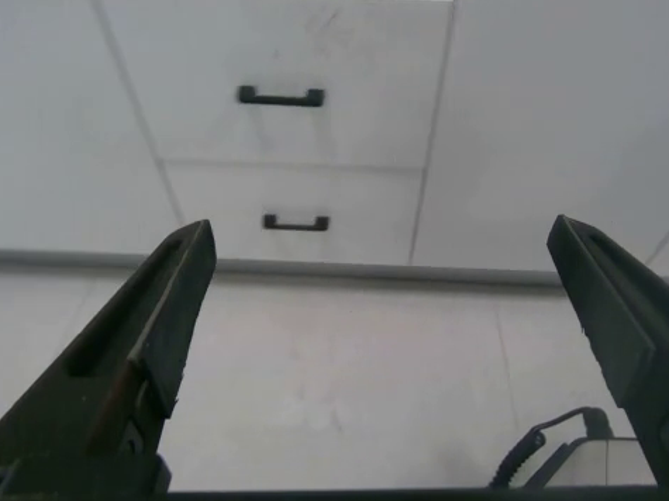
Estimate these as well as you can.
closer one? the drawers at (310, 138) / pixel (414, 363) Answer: drawers at (310, 138)
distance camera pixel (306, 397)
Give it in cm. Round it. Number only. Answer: 77
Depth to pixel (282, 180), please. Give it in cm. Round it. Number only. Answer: 66
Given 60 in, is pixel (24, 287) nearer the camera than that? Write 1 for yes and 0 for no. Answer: 1
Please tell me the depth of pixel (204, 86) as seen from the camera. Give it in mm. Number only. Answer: 553
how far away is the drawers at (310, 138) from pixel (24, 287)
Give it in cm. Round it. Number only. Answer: 68
